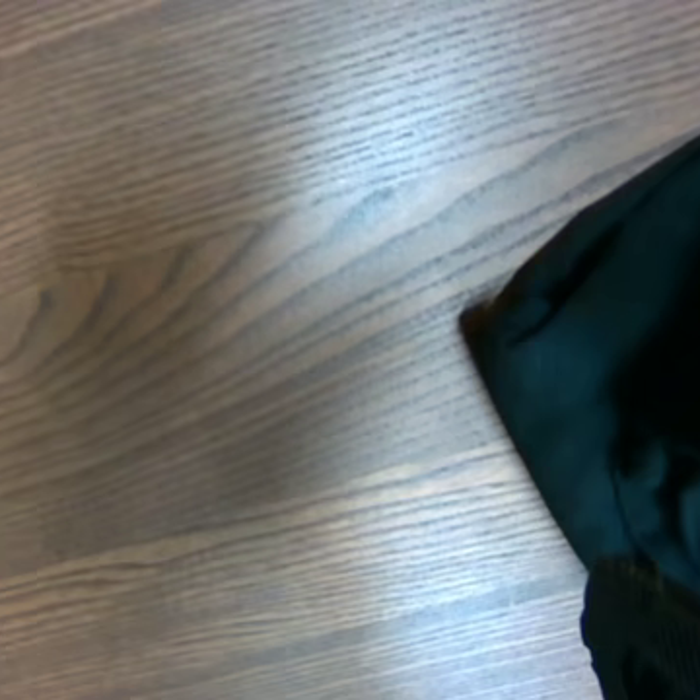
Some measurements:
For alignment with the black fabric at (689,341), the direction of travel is right.
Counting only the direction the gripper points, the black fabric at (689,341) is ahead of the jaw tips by 7 inches.
